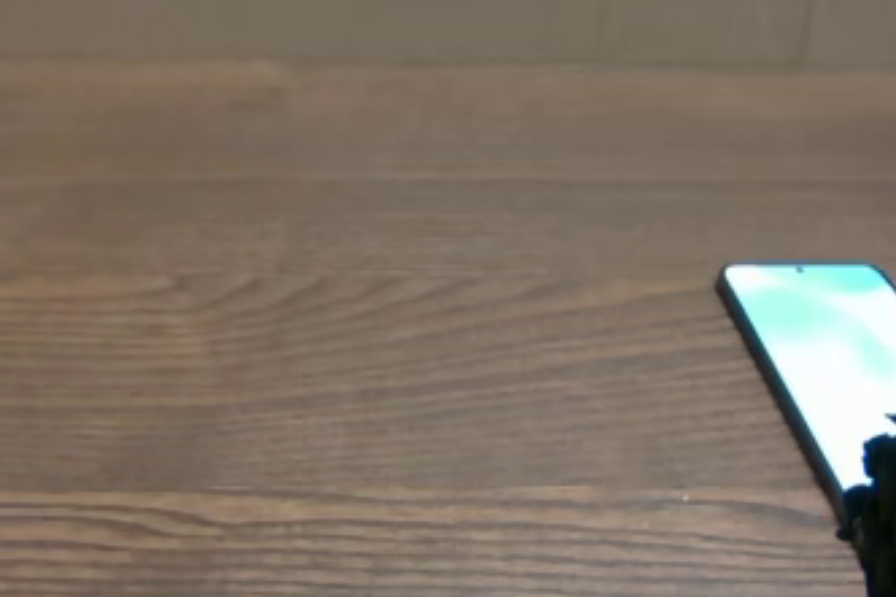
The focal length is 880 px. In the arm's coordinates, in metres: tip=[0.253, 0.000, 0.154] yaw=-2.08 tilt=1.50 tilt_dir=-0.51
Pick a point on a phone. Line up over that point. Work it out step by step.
Phone: pixel (854, 360)
Where the gripper would land: below the image
Error right in the image ≈ 0.191 m
Error up in the image ≈ 0.200 m
Image right, in the arm's axes = (cos(yaw), sin(yaw)) = (cos(-2.08), sin(-2.08)) = (-0.487, -0.873)
Image up, in the arm's axes = (-sin(yaw), cos(yaw)) = (0.873, -0.487)
Move = error right × image right + error up × image up = 0.191 × (-0.487, -0.873) + 0.200 × (0.873, -0.487) = (0.082, -0.264) m
Target = tip + move = (0.253, 0.000) + (0.082, -0.264) = (0.335, -0.264) m
Length of the move = √(0.082² + (-0.264)²) = 0.276 m
Lined up before the move (within 0.02 m)? 0.276 ≥ 0.02, so no
